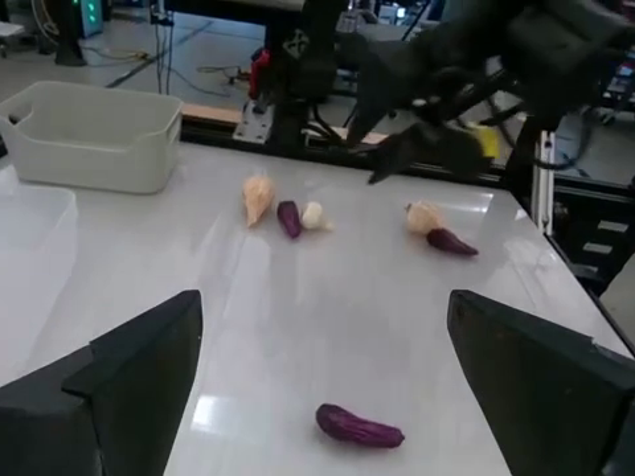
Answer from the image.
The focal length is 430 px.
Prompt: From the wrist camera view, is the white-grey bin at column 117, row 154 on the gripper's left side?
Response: Yes.

